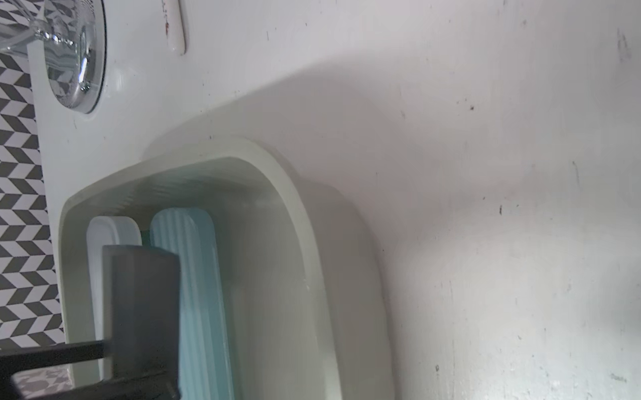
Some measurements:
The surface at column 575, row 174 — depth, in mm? 116
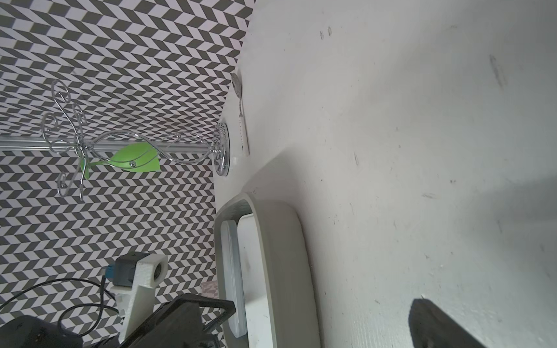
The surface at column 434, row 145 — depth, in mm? 125
